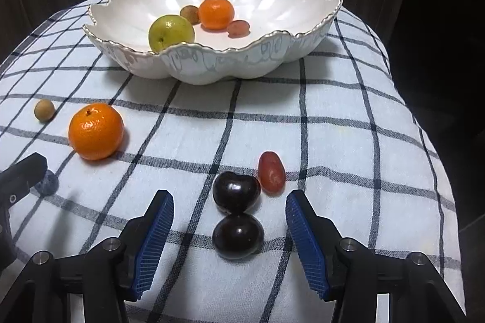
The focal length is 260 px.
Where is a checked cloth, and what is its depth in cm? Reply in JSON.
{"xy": [348, 143], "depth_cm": 18.4}
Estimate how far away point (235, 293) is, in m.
0.118
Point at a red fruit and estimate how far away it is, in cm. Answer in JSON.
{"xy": [270, 167], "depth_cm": 16.2}
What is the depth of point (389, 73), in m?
0.264
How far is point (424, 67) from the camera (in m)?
0.495
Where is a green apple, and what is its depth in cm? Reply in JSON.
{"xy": [169, 29], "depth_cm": 22.7}
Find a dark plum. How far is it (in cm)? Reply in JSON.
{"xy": [238, 234], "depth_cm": 12.4}
